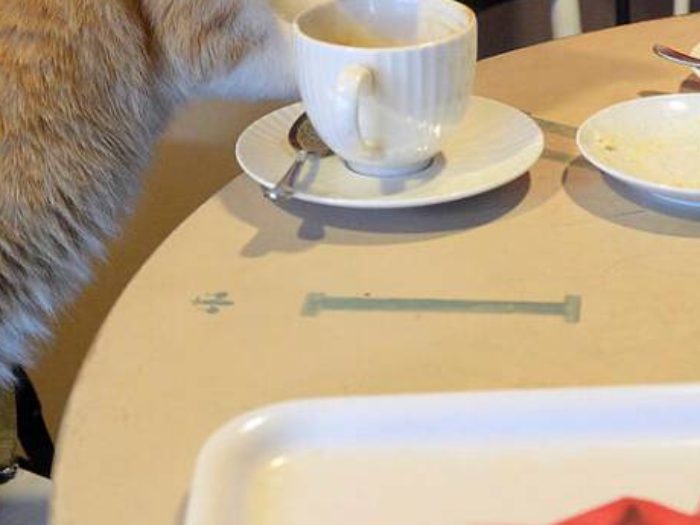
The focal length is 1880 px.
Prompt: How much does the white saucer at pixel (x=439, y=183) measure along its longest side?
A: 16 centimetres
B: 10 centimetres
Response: A

